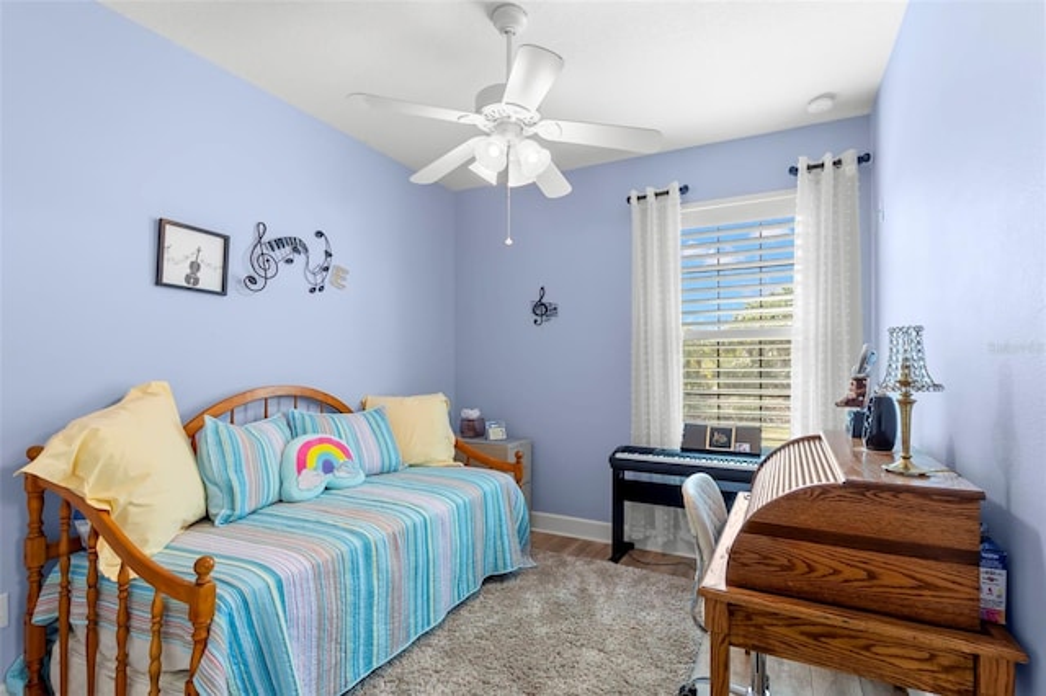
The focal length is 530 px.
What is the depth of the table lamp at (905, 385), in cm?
134.4
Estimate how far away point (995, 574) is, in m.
1.09
